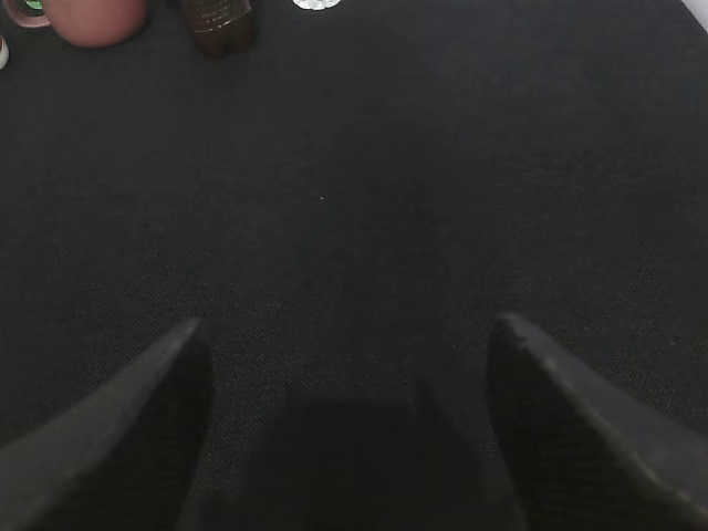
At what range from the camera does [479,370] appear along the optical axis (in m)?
0.25

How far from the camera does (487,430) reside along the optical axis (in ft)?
0.78

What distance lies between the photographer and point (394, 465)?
0.767 feet

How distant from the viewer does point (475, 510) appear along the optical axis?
0.22 m

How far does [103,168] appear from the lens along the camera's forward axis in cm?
35.0

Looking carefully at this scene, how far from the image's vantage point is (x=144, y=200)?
13.03 inches

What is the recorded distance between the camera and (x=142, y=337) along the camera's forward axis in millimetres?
277

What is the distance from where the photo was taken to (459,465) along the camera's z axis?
231mm
